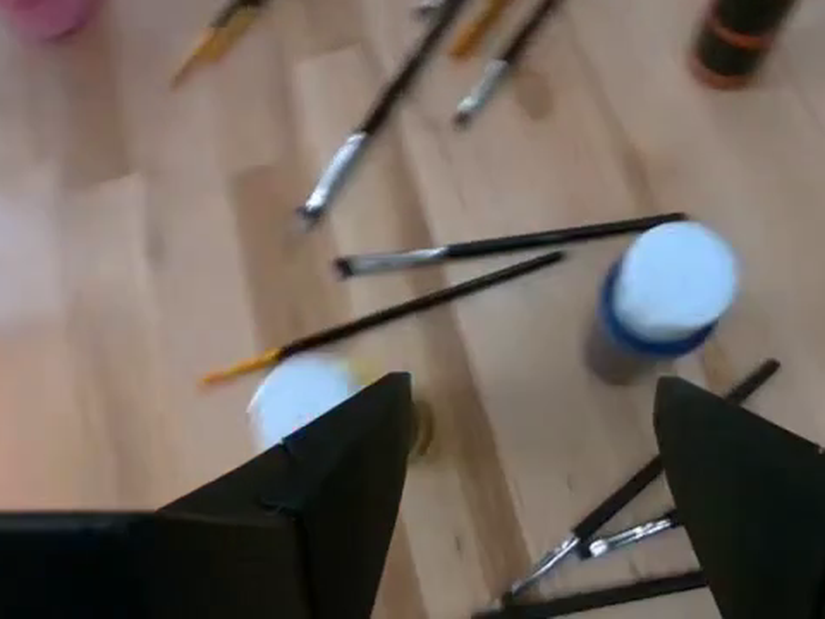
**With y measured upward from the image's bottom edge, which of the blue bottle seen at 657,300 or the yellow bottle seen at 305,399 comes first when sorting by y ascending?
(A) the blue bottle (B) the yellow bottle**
B

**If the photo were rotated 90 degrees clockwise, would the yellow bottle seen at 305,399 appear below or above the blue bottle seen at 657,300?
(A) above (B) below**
A

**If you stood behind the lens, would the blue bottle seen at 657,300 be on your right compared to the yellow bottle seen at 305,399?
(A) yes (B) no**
A

